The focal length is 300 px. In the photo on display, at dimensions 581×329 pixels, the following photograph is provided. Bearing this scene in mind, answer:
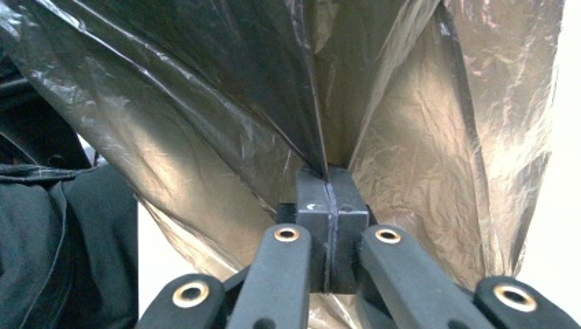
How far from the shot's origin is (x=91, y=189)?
13.62 inches

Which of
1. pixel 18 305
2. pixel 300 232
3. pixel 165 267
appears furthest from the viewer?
pixel 18 305

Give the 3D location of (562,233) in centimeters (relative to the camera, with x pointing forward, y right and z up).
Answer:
(16.7, 15.3, -3.9)

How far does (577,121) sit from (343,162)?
0.725ft

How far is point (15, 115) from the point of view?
409mm

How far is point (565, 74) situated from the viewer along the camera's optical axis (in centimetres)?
25.5

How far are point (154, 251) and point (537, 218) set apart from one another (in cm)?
24.1

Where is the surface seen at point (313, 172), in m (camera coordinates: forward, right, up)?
(0.102, 0.008, -0.003)

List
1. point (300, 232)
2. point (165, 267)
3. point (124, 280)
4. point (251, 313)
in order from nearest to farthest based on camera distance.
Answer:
point (251, 313)
point (300, 232)
point (165, 267)
point (124, 280)

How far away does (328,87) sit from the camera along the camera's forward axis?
0.099 m

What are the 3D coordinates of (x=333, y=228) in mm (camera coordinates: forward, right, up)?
(77, 11, -17)

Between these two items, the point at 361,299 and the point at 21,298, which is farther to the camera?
the point at 21,298

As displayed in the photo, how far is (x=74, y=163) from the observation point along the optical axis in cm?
49.6

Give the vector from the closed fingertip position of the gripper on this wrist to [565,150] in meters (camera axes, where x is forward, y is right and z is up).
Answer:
(0.091, 0.180, 0.016)

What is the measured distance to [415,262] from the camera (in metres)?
0.061

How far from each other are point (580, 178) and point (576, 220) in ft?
0.111

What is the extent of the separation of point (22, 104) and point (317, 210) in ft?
1.646

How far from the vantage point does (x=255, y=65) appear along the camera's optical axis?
9.1cm

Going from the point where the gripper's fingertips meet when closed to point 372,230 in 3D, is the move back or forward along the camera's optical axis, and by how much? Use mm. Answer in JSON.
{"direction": "back", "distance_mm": 41}

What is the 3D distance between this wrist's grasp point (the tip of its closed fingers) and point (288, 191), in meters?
0.014

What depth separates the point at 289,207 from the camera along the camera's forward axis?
9.3 centimetres

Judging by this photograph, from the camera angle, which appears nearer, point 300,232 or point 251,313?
point 251,313

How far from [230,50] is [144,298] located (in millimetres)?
163

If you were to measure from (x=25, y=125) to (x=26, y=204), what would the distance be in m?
0.189

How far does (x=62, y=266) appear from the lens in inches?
10.77

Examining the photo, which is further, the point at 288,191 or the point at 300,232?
the point at 288,191

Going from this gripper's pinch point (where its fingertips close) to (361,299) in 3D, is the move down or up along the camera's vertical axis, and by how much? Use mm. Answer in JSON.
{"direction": "down", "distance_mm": 27}
